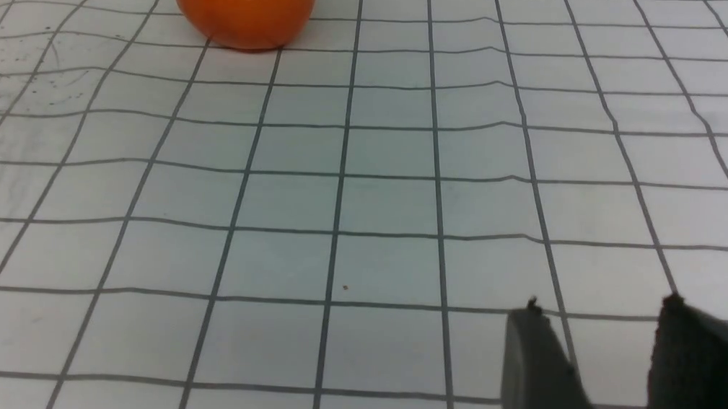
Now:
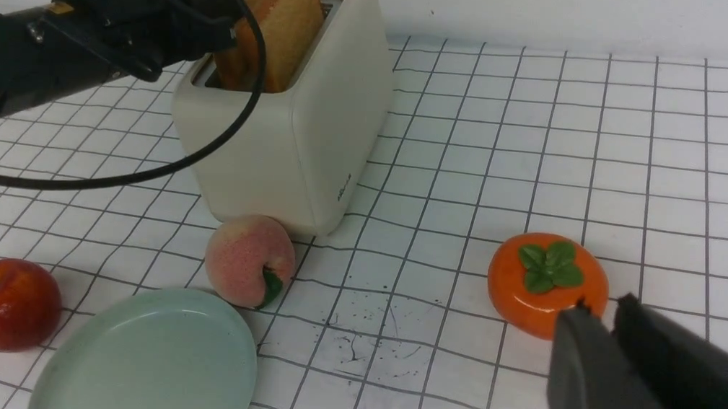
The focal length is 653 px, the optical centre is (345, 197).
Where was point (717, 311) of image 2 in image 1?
[440, 17]
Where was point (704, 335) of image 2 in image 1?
[427, 34]
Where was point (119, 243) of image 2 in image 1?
out of view
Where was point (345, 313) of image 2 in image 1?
out of view
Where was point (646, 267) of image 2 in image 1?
out of view
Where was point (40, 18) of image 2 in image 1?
moved
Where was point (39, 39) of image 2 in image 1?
moved
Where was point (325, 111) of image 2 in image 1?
out of view
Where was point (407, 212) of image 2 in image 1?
out of view
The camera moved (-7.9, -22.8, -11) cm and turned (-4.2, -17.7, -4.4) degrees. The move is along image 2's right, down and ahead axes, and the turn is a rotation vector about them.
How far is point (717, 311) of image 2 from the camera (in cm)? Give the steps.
Same point in image 1: (440, 17)
Lens distortion: small
Without the rotation = (440, 17) rotated by (4.2, 17.7, 4.4) degrees = (687, -41)
Disparity in y = -41 - 311 = -352 px
Pixels from centre = -41 - 197 = -238 px
Depth = (focal length · move down - pixels from centre · move ahead) / disparity = (653 · (-22.8) - (-238) · (-11)) / (-352) = (-14888.4 - 2618) / (-352) = -17506.4 / (-352) = 49.7 cm
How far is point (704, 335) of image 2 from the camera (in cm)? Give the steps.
Same point in image 1: (427, 34)
Lens distortion: small
Without the rotation = (427, 34) rotated by (4.2, 17.7, 4.4) degrees = (668, -21)
Disparity in y = -21 - 335 = -356 px
Pixels from centre = -21 - 197 = -218 px
Depth = (focal length · move down - pixels from centre · move ahead) / disparity = (653 · (-22.8) - (-218) · (-11)) / (-356) = (-14888.4 - 2398) / (-356) = -17286.4 / (-356) = 48.6 cm
